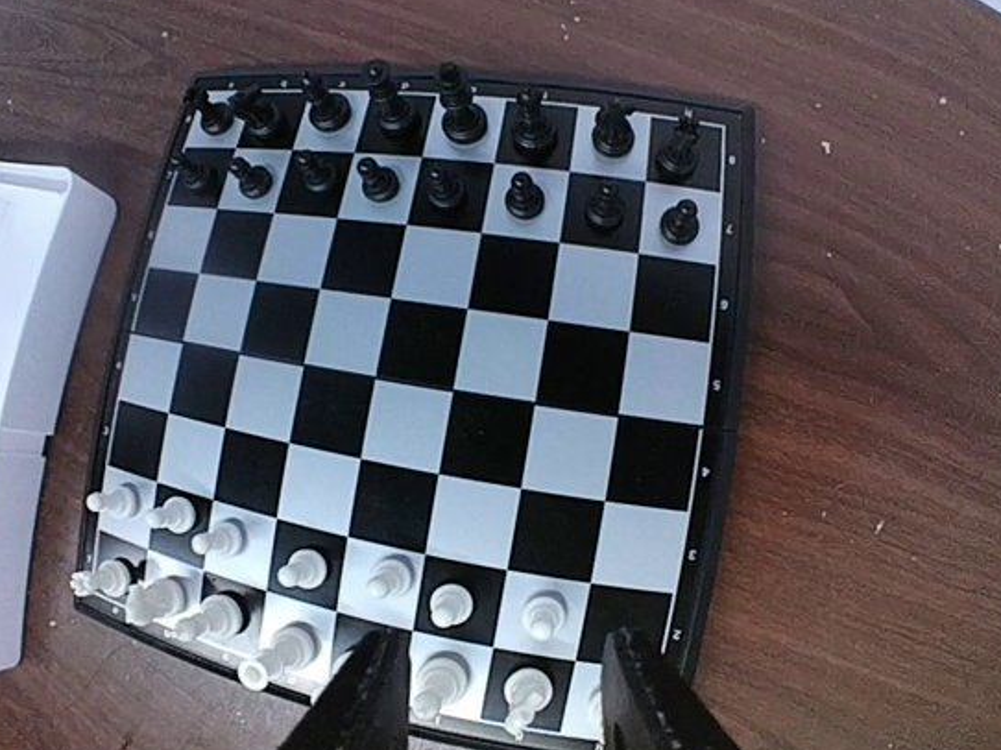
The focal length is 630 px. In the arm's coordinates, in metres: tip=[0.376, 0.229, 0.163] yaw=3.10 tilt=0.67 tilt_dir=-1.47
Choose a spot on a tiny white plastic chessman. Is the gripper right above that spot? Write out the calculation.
Tiny white plastic chessman: pixel (529, 691)
Spot straight below the gripper: (545, 563)
Offset right in the image ≈ -0.007 m
Offset up in the image ≈ -0.048 m
Image right, in the arm's axes = (cos(yaw), sin(yaw)) = (cos(3.10), sin(3.10)) = (-0.999, 0.042)
Image up, in the arm's axes = (-sin(yaw), cos(yaw)) = (-0.042, -0.999)
Move = offset right × image right + offset up × image up = -0.007 × (-0.999, 0.042) + (-0.048) × (-0.042, -0.999) = (0.009, 0.048) m
Goal = tip + move = (0.376, 0.229) + (0.009, 0.048) = (0.385, 0.277) m
Length of the move = √(0.009² + 0.048²) = 0.049 m
Lined up (within 0.02 m)? 0.049 ≥ 0.02, so no
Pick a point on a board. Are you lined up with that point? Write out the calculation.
Board: pixel (482, 396)
Spot straight below the gripper: (545, 563)
Offset right in the image ≈ -0.023 m
Offset up in the image ≈ 0.064 m
Image right, in the arm's axes = (cos(yaw), sin(yaw)) = (cos(3.10), sin(3.10)) = (-0.999, 0.042)
Image up, in the arm's axes = (-sin(yaw), cos(yaw)) = (-0.042, -0.999)
Move = offset right × image right + offset up × image up = -0.023 × (-0.999, 0.042) + 0.064 × (-0.042, -0.999) = (0.020, -0.065) m
Goal = tip + move = (0.376, 0.229) + (0.020, -0.065) = (0.396, 0.164) m
Length of the move = √(0.020² + (-0.065)²) = 0.068 m
Lined up (within 0.02 m)? 0.068 ≥ 0.02, so no
